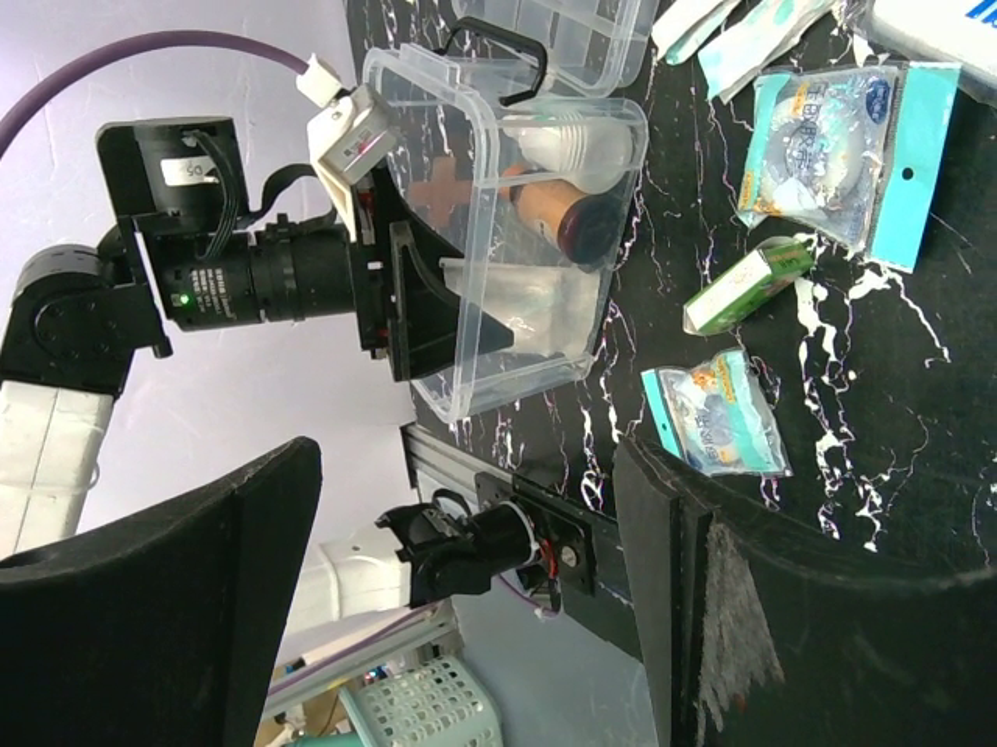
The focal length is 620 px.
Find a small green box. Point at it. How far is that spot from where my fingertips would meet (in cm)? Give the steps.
Where the fingertips would meet: pixel (466, 448), depth ≈ 14.9 cm
Small green box: pixel (770, 268), depth ≈ 28.3 cm
Ahead = object depth - fingertip depth = 28.3 - 14.9 = 13.4 cm
Right of the fingertips ≈ 13.4 cm
Down from the fingertips ≈ -6.8 cm
Straight-line distance = √(ahead² + right² + down²) = √(13.4² + 13.4² + (-6.8)²) = 20.1 cm
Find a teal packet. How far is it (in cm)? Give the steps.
Position in the image: (846, 148)
Edge pixels: (755, 129), (937, 169)
Size in pixels = √((937 - 755)² + (169 - 129)²) = 186 px
Actual size ≈ 8.3 cm
Distance from the camera = focal length · actual size / size in pixels = 620 · 8.3 / 186 = 27.7 cm
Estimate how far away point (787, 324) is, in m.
0.320
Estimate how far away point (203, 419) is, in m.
0.730
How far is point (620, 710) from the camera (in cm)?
55.7
